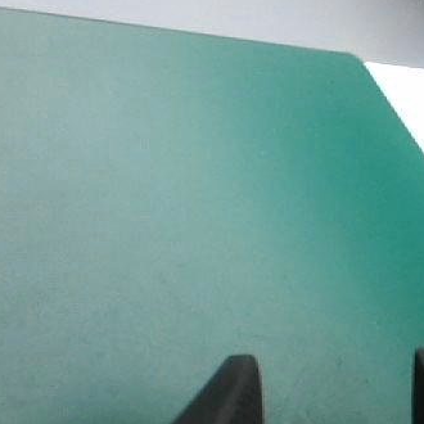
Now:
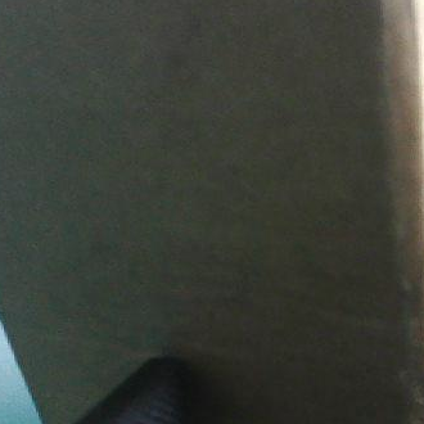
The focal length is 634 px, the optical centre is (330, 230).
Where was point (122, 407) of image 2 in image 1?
on the gripper
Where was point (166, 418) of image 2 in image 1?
on the gripper
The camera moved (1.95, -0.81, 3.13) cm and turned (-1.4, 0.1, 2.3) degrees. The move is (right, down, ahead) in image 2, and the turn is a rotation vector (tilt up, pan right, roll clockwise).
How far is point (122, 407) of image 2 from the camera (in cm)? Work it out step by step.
Same point in image 1: it moves with the camera, so can't triangulate
Depth ≈ 9.5 cm
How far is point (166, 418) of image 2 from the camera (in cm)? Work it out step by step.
Same point in image 1: it moves with the camera, so can't triangulate
Depth ≈ 10.6 cm
